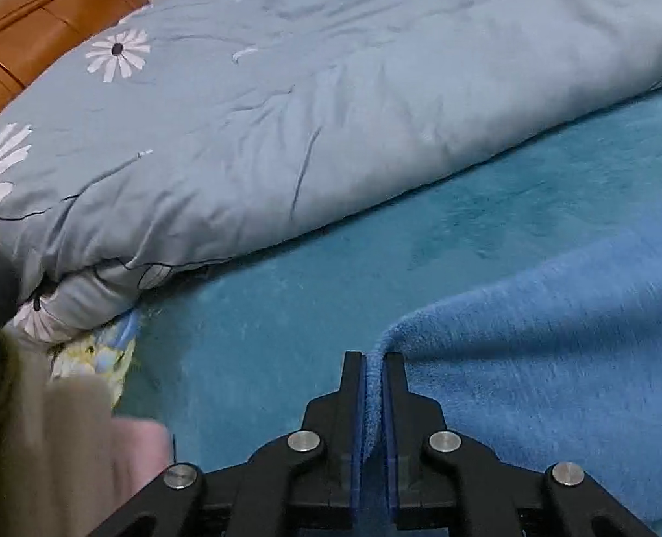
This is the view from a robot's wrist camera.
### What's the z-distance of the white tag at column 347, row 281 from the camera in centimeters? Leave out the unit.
can't see any white tag

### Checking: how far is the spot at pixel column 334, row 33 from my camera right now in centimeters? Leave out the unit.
51.0

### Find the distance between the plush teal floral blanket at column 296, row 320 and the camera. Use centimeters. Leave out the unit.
24.5

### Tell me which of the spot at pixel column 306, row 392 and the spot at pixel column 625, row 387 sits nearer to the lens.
spot at pixel column 625, row 387

